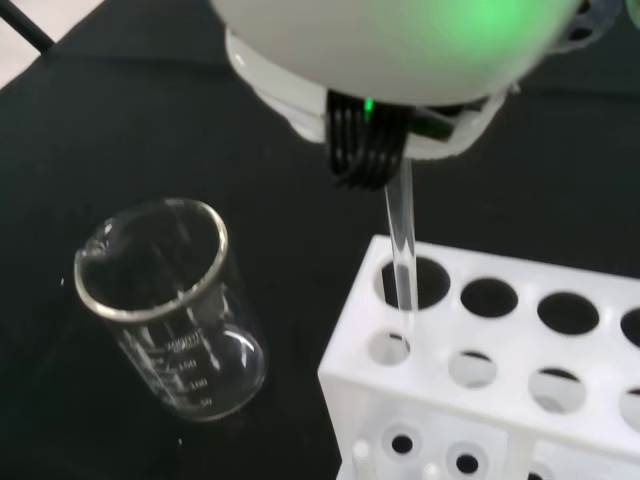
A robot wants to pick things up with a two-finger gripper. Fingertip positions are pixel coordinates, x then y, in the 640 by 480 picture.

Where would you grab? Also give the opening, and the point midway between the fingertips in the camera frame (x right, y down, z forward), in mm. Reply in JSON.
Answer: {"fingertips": [[83, 341], [257, 247]], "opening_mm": 89, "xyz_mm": [-70, 24, 287]}

